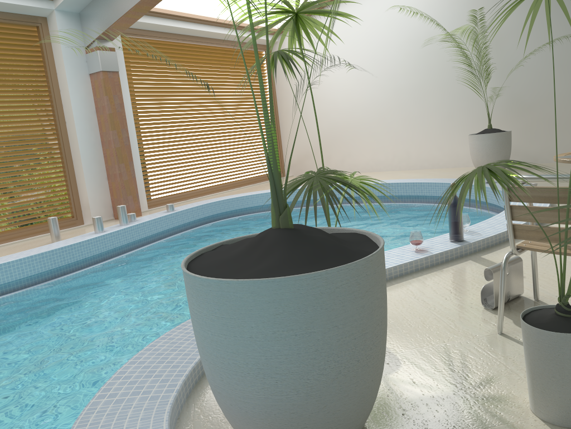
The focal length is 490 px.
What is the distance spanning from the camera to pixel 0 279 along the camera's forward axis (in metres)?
4.86

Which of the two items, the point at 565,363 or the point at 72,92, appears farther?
the point at 72,92

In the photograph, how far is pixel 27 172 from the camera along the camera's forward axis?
7081mm

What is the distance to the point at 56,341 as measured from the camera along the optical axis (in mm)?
3543

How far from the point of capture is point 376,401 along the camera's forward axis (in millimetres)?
1840

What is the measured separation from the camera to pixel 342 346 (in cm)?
138

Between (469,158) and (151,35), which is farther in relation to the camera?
(469,158)

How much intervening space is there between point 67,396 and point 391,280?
2.03m

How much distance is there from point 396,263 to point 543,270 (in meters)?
0.90

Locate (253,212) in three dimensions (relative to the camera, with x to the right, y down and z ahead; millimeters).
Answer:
(-544, -33, 8388)

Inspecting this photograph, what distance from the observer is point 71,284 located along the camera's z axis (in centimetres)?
507

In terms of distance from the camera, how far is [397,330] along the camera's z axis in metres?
2.44

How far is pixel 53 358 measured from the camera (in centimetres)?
324

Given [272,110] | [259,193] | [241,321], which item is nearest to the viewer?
[241,321]

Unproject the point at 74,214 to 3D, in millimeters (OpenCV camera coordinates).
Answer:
(-3153, -4, 7386)

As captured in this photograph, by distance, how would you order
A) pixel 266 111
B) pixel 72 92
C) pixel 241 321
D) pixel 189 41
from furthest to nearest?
1. pixel 189 41
2. pixel 72 92
3. pixel 266 111
4. pixel 241 321

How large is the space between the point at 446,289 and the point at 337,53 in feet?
27.4

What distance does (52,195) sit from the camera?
16085 mm

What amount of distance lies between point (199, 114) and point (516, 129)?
5909 millimetres

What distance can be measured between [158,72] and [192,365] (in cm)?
780

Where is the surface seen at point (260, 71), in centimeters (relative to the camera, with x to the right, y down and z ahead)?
(-8, -43, 147)

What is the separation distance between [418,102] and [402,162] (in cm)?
122
